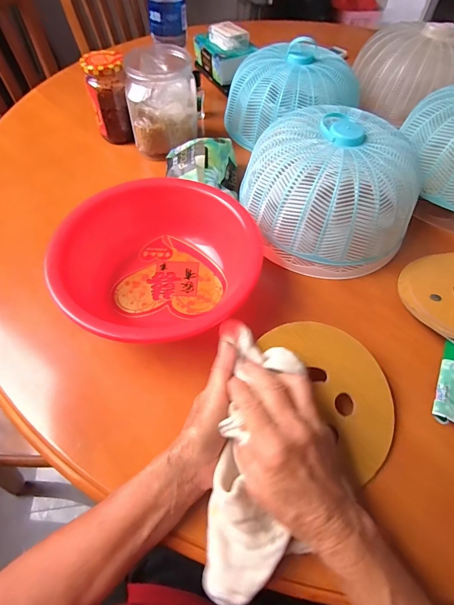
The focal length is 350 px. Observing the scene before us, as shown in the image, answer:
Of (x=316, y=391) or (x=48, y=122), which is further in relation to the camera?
(x=48, y=122)

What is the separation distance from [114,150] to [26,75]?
1.839 ft

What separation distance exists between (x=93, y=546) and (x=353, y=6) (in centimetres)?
292.1

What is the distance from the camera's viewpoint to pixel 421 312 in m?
0.401

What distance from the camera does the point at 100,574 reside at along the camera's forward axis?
265 millimetres

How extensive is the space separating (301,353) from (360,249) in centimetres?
16.3

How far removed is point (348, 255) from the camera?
1.412 ft

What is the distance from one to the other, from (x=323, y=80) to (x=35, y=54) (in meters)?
0.860

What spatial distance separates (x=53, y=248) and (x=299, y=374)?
0.295 metres

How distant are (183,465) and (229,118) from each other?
1.944 feet

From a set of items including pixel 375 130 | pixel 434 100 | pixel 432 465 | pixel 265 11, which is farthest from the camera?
pixel 265 11

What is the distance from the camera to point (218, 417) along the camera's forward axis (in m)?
0.288

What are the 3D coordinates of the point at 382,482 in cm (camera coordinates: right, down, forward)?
(14.6, 16.9, 32.4)

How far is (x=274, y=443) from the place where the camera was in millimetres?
249

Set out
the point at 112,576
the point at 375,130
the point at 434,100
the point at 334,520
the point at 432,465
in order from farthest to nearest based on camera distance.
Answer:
1. the point at 434,100
2. the point at 375,130
3. the point at 432,465
4. the point at 112,576
5. the point at 334,520

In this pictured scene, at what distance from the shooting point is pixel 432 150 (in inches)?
18.71

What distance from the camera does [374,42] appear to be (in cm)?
63.5

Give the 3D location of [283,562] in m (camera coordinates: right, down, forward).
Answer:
(0.049, 0.225, 0.299)

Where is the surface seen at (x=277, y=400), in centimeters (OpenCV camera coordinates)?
(4.1, 8.0, 28.1)

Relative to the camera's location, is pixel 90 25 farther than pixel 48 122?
Yes

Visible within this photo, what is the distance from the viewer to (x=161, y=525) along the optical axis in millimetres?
280

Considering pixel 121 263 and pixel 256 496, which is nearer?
pixel 256 496

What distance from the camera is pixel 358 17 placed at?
203.1 cm
